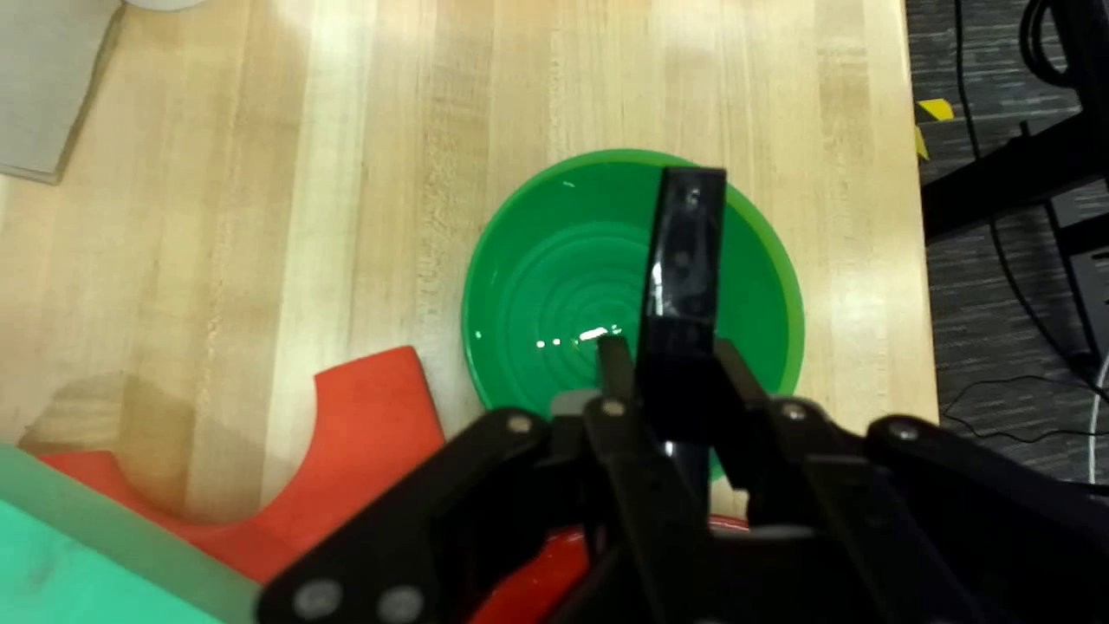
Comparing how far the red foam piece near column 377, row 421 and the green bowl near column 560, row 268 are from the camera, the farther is the green bowl.
